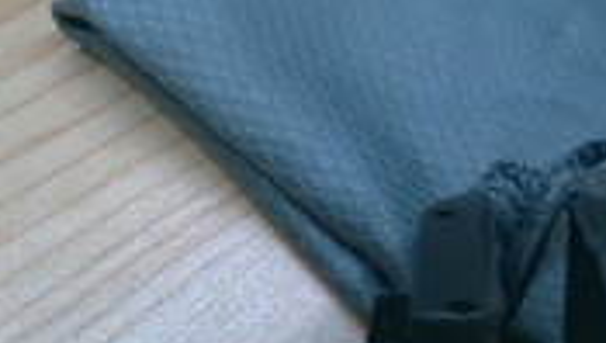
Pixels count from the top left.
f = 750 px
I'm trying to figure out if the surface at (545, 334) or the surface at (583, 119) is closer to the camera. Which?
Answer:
the surface at (545, 334)
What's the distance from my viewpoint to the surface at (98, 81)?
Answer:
about 14.6 centimetres
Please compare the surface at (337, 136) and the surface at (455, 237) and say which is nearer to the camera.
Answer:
the surface at (455, 237)
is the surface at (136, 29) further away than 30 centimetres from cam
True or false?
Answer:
false
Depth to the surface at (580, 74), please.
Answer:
about 13.5 centimetres
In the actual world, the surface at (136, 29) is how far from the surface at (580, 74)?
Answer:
about 7.9 centimetres
